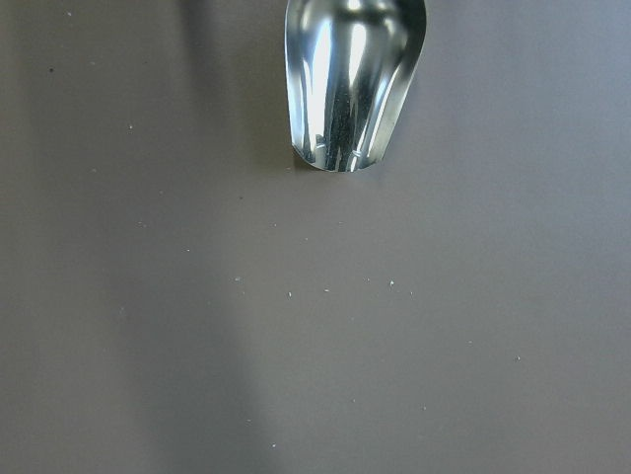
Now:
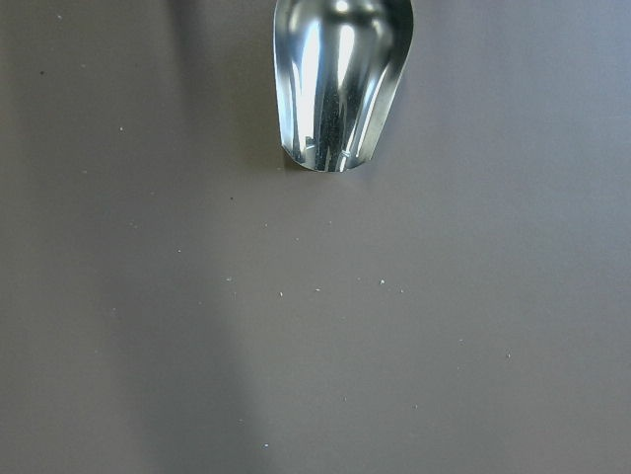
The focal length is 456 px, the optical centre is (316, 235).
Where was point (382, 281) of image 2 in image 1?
[391, 283]
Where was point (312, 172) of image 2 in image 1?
[322, 172]
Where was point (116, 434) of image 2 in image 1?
[124, 433]
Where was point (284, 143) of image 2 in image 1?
[294, 142]
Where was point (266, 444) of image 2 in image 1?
[274, 445]
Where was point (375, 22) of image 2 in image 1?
[386, 20]
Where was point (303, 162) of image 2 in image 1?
[313, 162]
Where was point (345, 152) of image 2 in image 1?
[356, 152]
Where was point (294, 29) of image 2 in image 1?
[305, 27]
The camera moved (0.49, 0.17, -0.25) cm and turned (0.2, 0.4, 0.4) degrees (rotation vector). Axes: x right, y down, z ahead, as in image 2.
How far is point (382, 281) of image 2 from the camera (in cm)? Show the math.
Match in image 1: (391, 283)
Lens distortion: small
With the camera's turn undone = (391, 283) rotated by (-0.2, -0.4, -0.4) degrees = (388, 284)
Disparity in x = 388 − 382 = 6 px, too small to triangulate
Estimated depth ≈ 36.1 cm
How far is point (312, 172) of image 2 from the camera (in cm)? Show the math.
Match in image 1: (322, 172)
Lens distortion: small
With the camera's turn undone = (322, 172) rotated by (-0.2, -0.4, -0.4) degrees = (318, 174)
Disparity in x = 318 − 312 = 6 px, too small to triangulate
Estimated depth ≈ 35.3 cm
